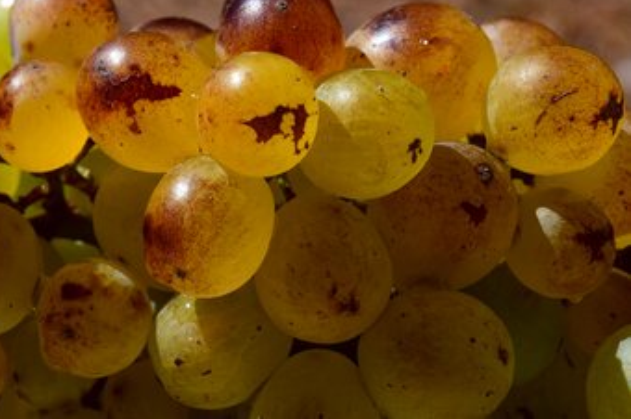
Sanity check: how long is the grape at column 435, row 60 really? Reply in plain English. I make the grape at column 435, row 60 about 1.6 centimeters.
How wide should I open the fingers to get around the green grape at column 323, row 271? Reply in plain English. Somewhere near 1.4 centimeters.
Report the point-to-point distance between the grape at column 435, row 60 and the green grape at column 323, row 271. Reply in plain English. It's about 3.0 centimeters.
